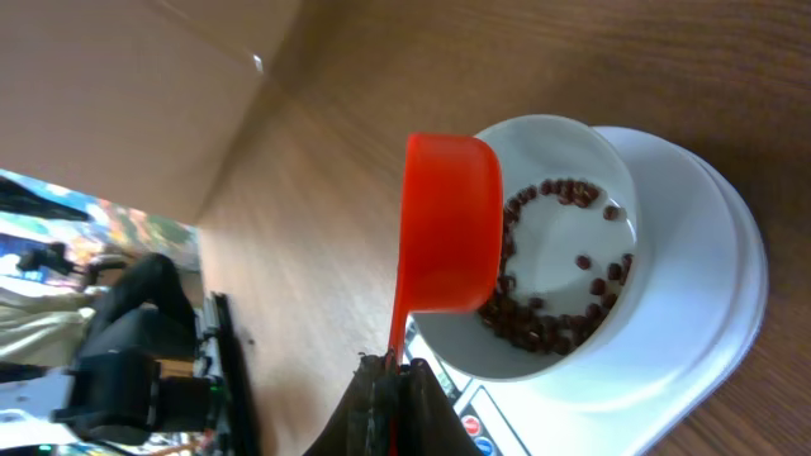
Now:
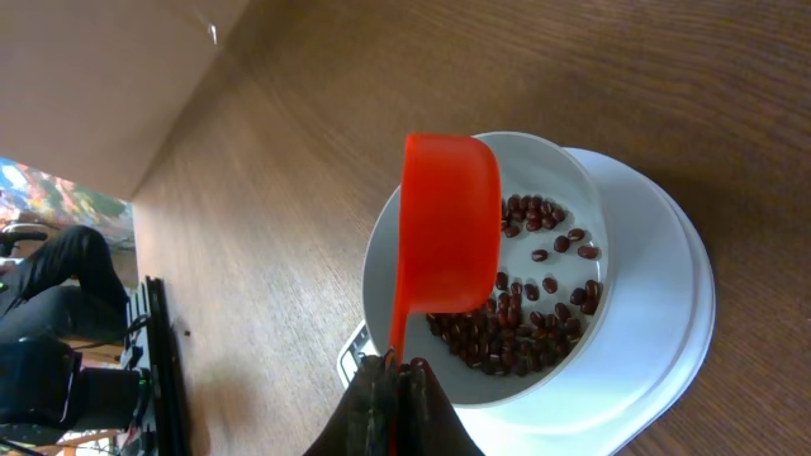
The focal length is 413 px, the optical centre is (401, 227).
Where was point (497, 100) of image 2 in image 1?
[526, 91]
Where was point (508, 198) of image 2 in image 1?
[540, 183]
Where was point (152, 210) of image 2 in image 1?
[214, 233]
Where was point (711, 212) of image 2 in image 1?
[757, 176]
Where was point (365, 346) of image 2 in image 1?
[414, 339]
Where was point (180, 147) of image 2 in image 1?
[235, 172]
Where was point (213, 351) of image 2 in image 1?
[275, 357]
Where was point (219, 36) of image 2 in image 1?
[264, 65]
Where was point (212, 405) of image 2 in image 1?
[277, 407]
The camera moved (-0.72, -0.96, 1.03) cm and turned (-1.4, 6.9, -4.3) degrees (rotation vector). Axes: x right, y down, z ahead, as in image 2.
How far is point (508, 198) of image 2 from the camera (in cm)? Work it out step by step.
In image 1: (540, 183)
Lens distortion: small
With the camera's turn undone = (540, 183) rotated by (1.4, -6.9, 4.3) degrees = (490, 183)
Disparity in x = 490 - 508 = -18 px
Pixels from centre = 490 - 401 = 89 px
Depth = (focal length * move right - pixels from centre * move ahead) / disparity = (413 * (-0.72) - 89 * 1.03) / (-18) = (-297.36 - 91.67) / (-18) = -389.03 / (-18) = 21.6 cm
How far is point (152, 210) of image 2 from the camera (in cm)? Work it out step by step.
In image 1: (214, 233)
Lens distortion: small
With the camera's turn undone = (214, 233) rotated by (1.4, -6.9, 4.3) degrees = (151, 206)
Disparity in y = 206 - 210 = -4 px, too small to triangulate
Depth ~ 75.9 cm
